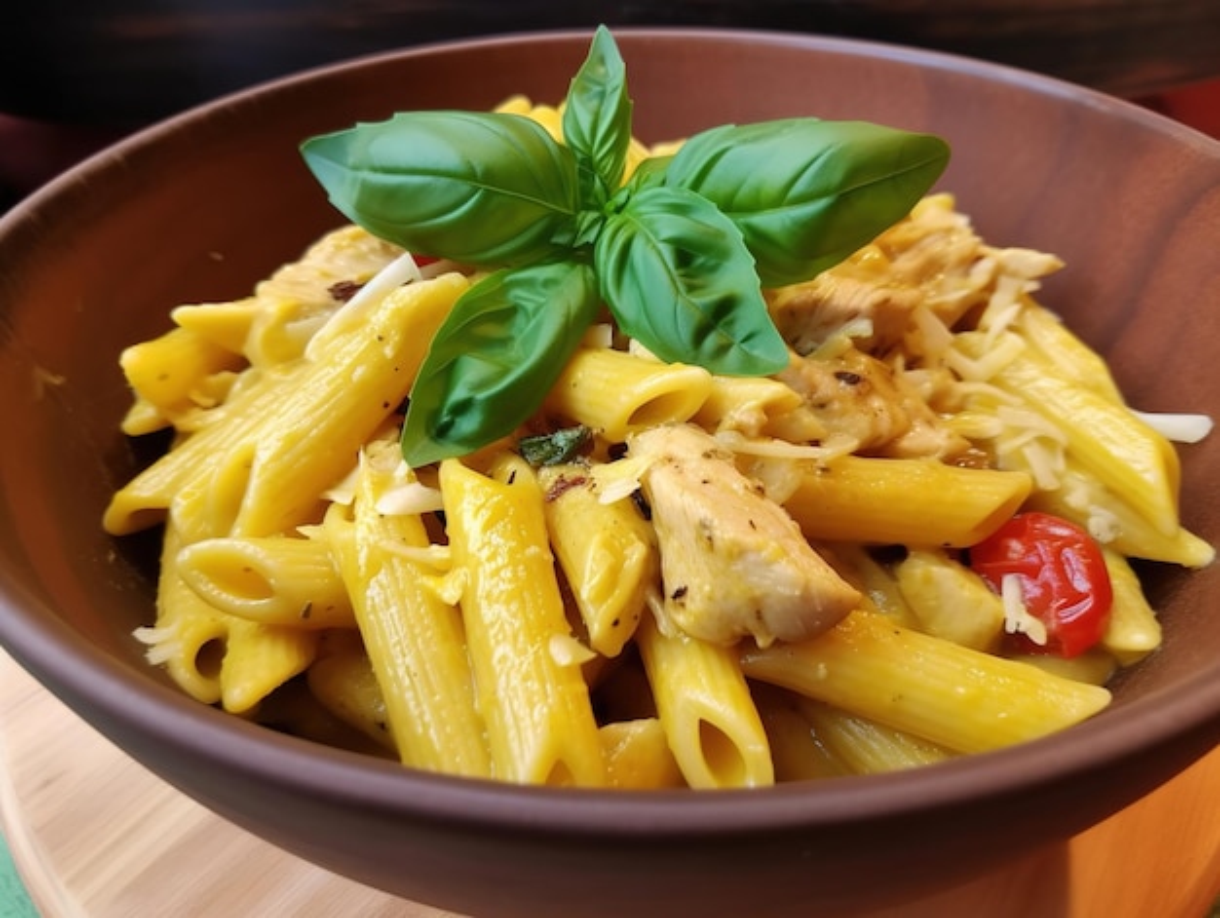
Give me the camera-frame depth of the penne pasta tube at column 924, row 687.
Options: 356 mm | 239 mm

239 mm

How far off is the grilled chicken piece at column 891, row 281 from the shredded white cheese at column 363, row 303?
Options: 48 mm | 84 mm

84 mm

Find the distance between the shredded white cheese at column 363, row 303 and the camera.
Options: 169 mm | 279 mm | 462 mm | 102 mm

279 mm

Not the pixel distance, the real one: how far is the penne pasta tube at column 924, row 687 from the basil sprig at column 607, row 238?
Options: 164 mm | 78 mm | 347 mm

78 mm

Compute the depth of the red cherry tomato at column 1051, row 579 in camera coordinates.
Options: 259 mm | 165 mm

259 mm

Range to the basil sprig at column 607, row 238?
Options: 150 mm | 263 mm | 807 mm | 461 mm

263 mm

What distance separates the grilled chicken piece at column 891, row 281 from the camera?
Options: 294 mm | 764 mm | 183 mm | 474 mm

294 mm

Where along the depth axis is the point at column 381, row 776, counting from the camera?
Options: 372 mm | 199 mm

199 mm

